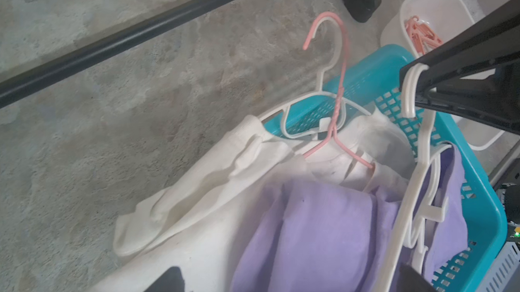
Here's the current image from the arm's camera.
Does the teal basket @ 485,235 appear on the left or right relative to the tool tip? Measured against the claw, the teal basket @ 485,235 lies right.
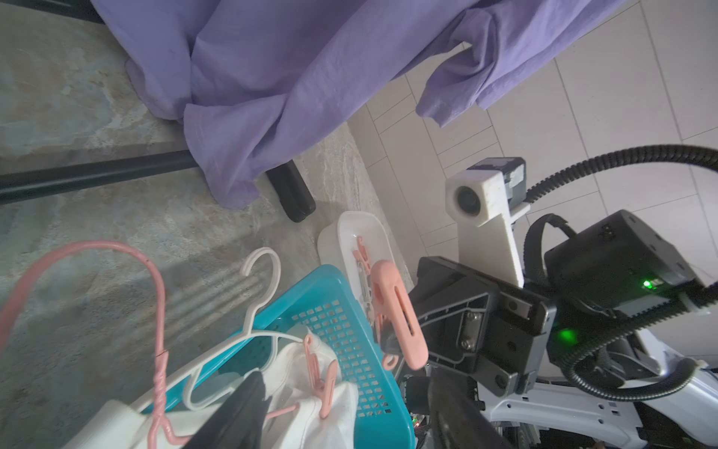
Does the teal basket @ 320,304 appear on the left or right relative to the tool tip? Measured against the claw, the teal basket @ 320,304 lies left.
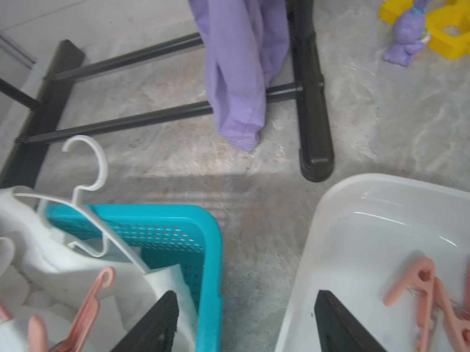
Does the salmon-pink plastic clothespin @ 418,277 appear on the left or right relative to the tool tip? Measured against the claw, the salmon-pink plastic clothespin @ 418,277 lies right.
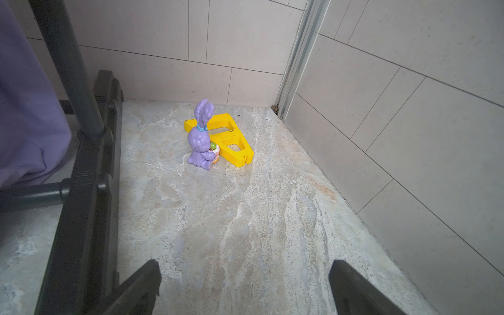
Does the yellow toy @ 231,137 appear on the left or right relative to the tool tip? Measured against the claw, the yellow toy @ 231,137 lies left.
